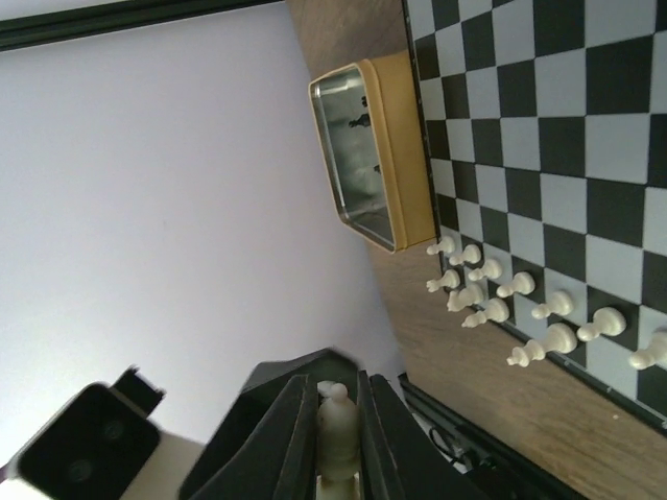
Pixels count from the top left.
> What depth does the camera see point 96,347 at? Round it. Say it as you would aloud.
Sixty-three centimetres.
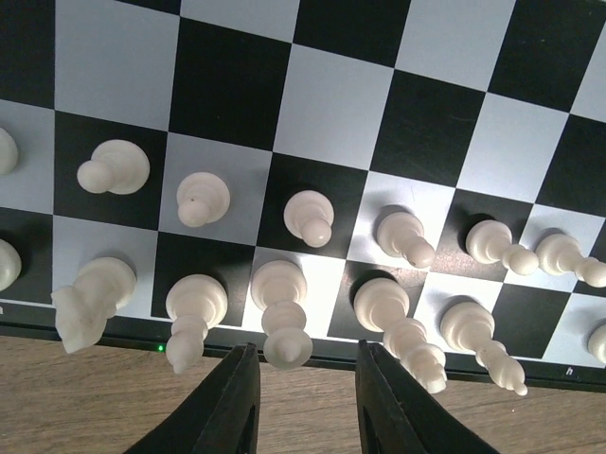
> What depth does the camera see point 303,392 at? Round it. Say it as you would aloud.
Seventeen centimetres.
